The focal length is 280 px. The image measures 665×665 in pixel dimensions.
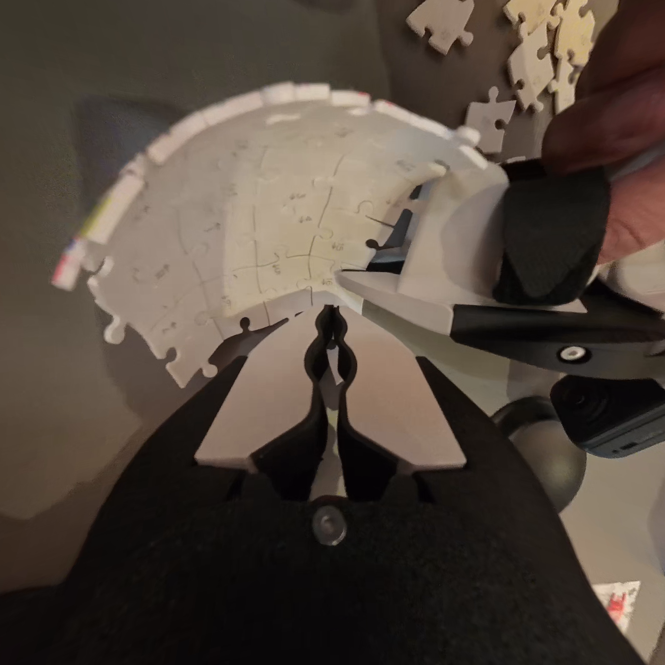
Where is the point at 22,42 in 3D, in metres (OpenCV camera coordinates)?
(-0.118, -0.111, 0.107)

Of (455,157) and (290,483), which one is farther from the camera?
(290,483)

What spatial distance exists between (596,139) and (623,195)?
2.2 cm

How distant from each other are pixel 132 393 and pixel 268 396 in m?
0.091

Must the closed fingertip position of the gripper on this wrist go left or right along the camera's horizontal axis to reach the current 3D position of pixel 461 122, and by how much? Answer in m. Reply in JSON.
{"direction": "right", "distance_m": 0.071}

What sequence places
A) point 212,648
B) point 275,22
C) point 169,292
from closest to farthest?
point 212,648 < point 169,292 < point 275,22

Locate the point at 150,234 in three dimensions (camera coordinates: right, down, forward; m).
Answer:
(-0.047, -0.025, 0.072)

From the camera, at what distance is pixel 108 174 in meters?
0.118

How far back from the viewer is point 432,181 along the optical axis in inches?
3.58

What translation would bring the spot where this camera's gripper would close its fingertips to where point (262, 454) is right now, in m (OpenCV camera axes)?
(-0.015, 0.039, -0.079)

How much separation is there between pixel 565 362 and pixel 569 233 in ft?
0.141

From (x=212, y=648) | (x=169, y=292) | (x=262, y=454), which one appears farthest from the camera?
(x=169, y=292)

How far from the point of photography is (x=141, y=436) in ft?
0.437

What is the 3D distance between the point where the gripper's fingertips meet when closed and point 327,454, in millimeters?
80

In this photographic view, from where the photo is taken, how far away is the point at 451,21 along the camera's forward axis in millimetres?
141

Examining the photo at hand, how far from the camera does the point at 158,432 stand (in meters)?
0.069

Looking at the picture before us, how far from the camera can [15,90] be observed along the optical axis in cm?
10.8

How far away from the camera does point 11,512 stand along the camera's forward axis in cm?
12.4

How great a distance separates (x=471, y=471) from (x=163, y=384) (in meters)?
0.132

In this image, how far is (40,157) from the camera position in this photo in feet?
0.367

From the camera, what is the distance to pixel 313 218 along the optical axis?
10.5 centimetres

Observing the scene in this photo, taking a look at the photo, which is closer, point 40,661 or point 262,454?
point 40,661

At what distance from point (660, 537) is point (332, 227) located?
1.213 ft

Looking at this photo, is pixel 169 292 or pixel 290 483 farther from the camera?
pixel 290 483

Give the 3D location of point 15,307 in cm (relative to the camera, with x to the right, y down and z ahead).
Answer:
(-13.2, -1.0, 11.6)

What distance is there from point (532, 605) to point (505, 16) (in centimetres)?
24.4

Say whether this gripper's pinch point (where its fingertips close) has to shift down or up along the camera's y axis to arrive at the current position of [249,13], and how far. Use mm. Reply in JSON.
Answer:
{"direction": "up", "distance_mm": 130}
